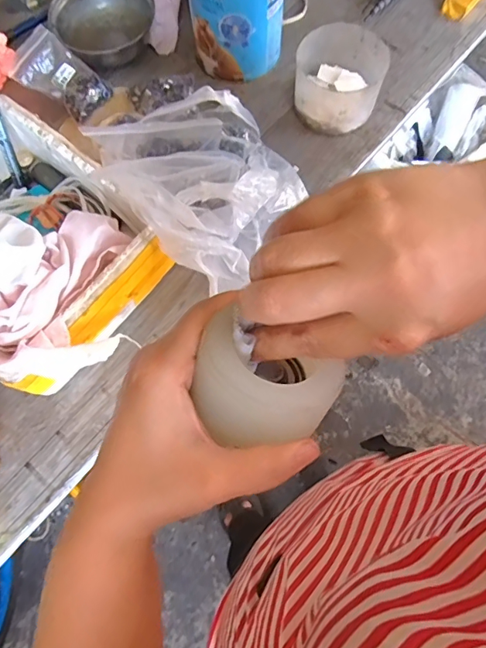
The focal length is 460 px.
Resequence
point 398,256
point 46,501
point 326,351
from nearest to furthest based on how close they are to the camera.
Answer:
point 398,256 → point 326,351 → point 46,501

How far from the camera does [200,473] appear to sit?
0.20m

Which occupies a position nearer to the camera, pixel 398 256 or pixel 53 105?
pixel 398 256

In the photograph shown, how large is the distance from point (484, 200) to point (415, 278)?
0.05m

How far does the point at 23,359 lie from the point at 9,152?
27.8 cm

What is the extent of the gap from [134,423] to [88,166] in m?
0.39

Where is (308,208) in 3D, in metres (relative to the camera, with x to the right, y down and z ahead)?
(0.026, -0.046, 0.182)

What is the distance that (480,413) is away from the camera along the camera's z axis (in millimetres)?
1268

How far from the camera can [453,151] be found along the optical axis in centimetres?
109.6

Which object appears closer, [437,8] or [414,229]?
[414,229]

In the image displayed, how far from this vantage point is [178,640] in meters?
1.10

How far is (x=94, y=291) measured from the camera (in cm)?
45.2

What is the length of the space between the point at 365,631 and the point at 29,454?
1.394 feet

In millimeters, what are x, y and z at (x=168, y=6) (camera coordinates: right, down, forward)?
(-114, -486, 689)

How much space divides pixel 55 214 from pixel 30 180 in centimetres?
8.5

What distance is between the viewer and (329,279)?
0.17 meters

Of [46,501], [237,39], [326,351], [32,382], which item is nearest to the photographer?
[326,351]

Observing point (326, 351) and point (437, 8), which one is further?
point (437, 8)

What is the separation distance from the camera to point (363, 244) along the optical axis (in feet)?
0.54

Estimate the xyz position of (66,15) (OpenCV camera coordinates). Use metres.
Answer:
(-0.257, -0.449, 0.652)

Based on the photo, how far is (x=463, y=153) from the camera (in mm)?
1091

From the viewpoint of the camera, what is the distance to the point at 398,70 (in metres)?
0.65

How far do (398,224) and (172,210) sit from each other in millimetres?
329
